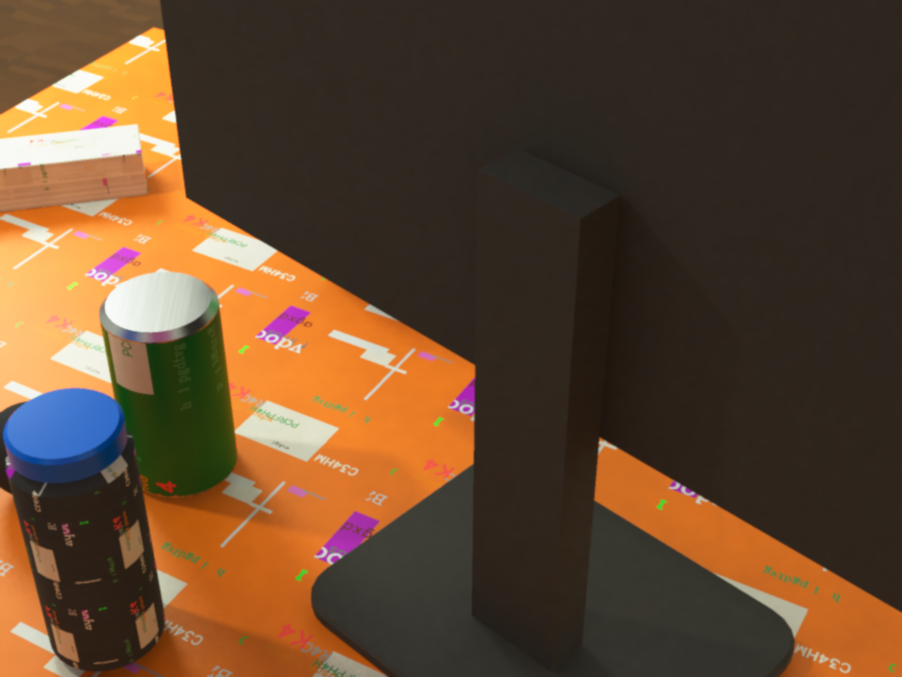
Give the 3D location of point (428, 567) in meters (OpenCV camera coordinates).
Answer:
(-0.012, 0.126, 0.768)

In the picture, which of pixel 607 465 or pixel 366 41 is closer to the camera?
pixel 366 41

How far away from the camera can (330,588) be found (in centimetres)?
75.6

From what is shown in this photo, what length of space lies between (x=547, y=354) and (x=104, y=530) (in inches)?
9.09

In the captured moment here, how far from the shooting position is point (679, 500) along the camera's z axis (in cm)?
82.5

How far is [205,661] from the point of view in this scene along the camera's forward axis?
72.8cm

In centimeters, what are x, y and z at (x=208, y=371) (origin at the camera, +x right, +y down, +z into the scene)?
(-13.6, 1.9, 78.2)

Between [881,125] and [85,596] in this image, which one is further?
[85,596]

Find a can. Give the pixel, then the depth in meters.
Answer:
[171, 381], 0.770 meters

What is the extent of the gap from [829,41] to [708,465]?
20.4 cm

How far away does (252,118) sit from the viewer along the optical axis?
72.7cm

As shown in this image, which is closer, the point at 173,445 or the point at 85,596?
the point at 85,596

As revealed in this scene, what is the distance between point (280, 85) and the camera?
2.286 ft

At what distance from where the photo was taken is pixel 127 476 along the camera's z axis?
66.2 cm

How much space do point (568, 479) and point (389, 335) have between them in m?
0.342

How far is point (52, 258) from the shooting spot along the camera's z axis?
1032mm

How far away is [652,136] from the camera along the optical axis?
1.769 feet

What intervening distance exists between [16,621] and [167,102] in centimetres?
59.9
